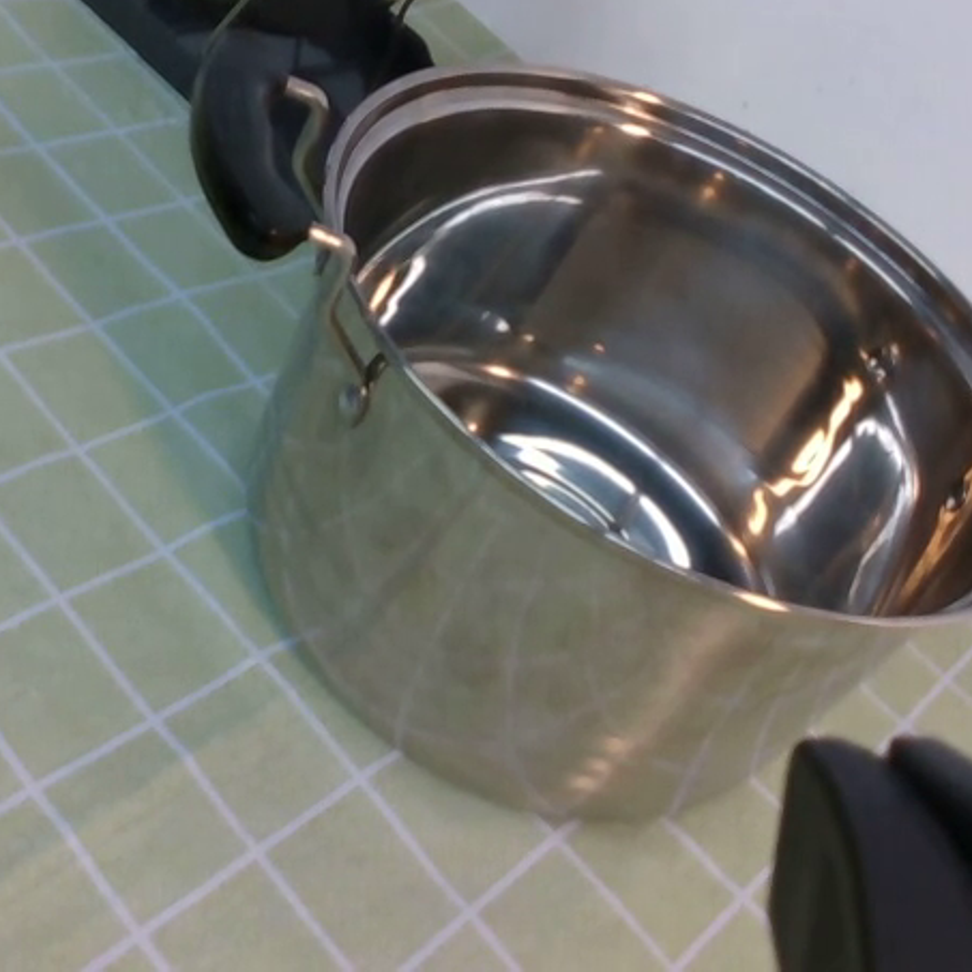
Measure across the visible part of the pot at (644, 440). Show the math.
Real size ≈ 24.5 cm
Edge pixels: (622, 84), (622, 816)
Size in the image = 816 - 84 = 732 px
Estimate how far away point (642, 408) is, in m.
0.51
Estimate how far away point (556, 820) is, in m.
0.40
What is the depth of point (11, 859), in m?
0.34
